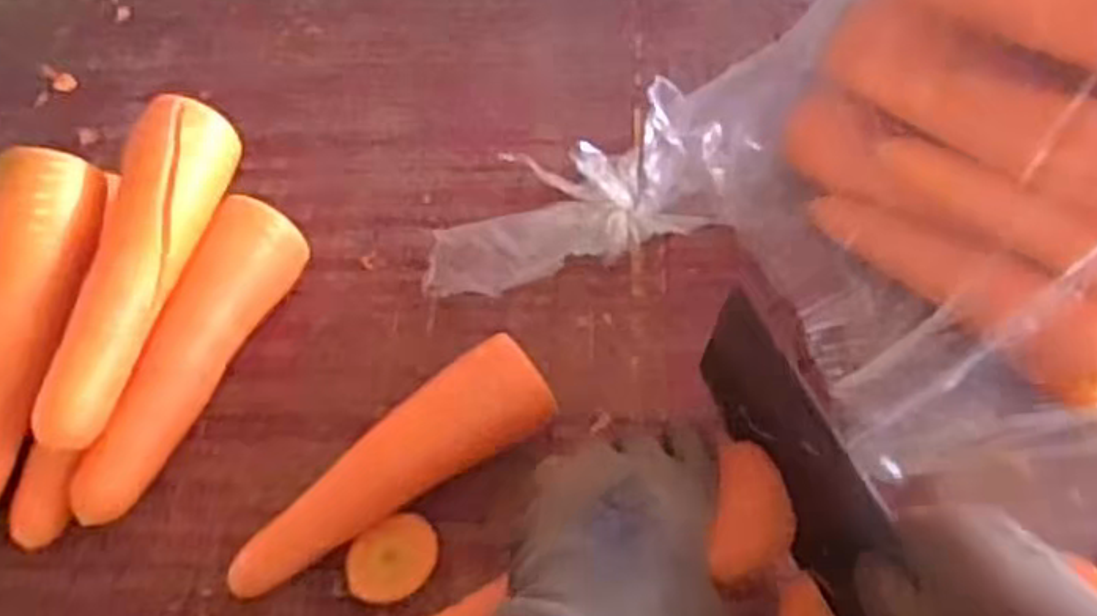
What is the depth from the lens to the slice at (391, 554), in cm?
48.3
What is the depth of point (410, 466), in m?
0.475
